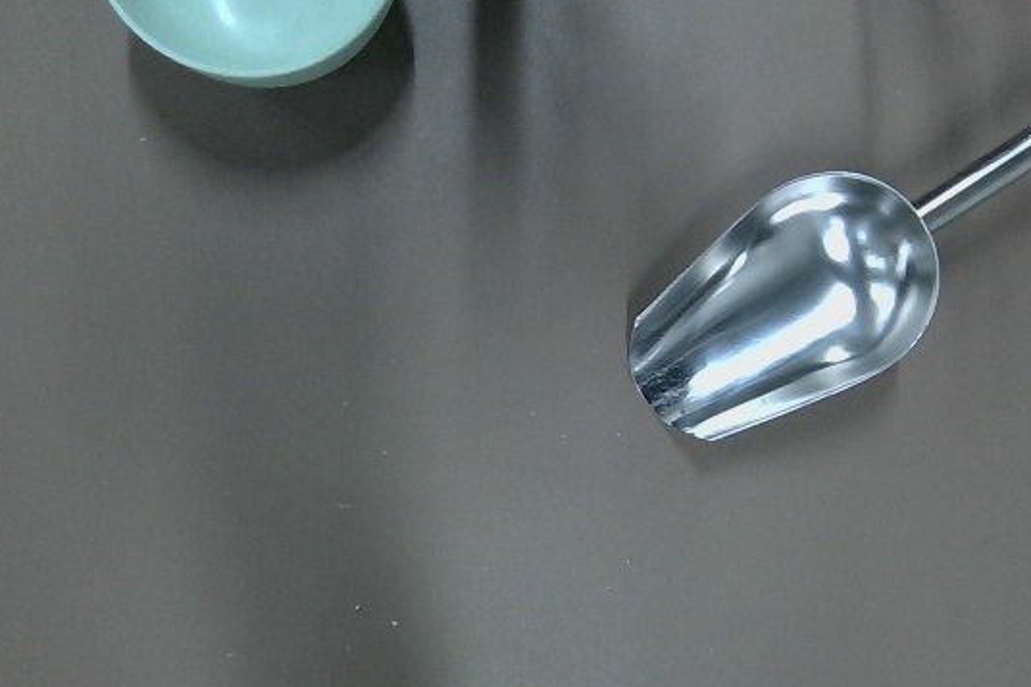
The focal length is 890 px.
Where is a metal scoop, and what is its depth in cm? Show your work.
Pixel: (785, 308)
Opposite edges: (829, 172), (915, 344)
Size in the image = sqrt((915 - 829)^2 + (344 - 172)^2) = 192 px
Physical size ≈ 8.9 cm
Distance = focal length * physical size / size in the image = 890 * 8.9 / 192 = 41.3 cm
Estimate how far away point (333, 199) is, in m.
0.433
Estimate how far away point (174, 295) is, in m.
0.427
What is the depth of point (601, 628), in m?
0.438
